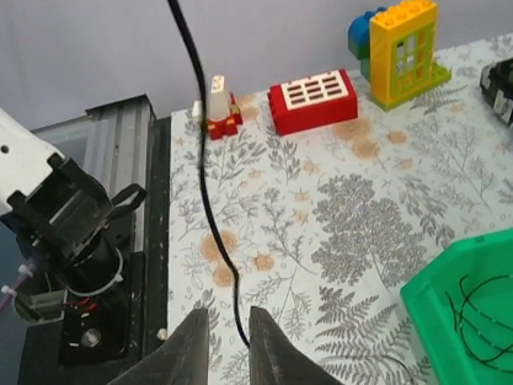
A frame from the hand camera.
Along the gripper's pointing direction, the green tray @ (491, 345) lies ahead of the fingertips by 11.1 cm.
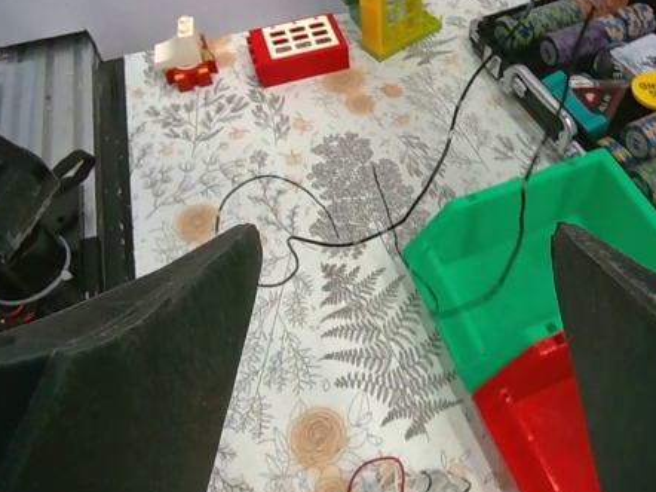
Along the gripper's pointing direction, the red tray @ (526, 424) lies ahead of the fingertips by 3.0 cm.
